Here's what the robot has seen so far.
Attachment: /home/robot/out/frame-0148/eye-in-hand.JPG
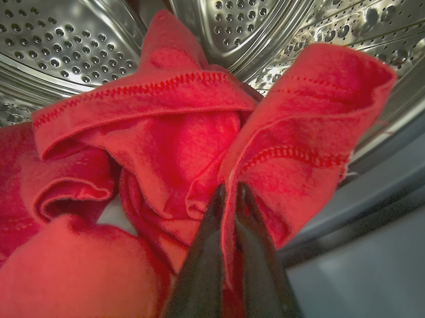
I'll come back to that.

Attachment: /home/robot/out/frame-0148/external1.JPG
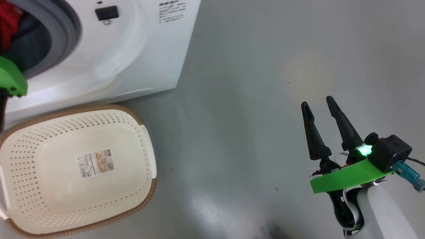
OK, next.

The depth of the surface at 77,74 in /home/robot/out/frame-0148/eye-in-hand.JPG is 0.31 m.
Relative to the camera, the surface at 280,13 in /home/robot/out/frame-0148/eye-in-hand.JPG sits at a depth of 0.29 m.
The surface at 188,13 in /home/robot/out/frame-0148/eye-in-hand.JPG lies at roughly 0.28 m from the camera.
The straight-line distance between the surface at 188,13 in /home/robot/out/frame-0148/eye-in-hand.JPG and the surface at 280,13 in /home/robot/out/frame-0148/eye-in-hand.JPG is 0.12 m.
